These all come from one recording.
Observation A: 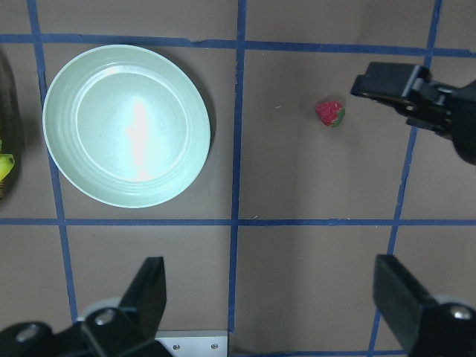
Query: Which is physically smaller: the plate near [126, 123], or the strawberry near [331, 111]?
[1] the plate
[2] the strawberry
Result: 2
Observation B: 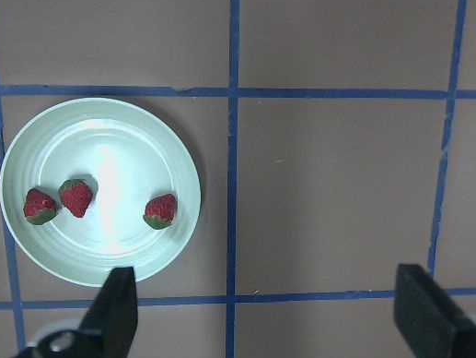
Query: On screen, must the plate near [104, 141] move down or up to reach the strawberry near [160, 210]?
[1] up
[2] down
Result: 2
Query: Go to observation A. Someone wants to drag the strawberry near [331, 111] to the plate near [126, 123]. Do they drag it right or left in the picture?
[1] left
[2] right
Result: 1
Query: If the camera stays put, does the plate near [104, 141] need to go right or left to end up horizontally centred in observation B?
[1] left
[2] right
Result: 2
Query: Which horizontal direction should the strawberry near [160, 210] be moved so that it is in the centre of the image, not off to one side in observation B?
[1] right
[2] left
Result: 1
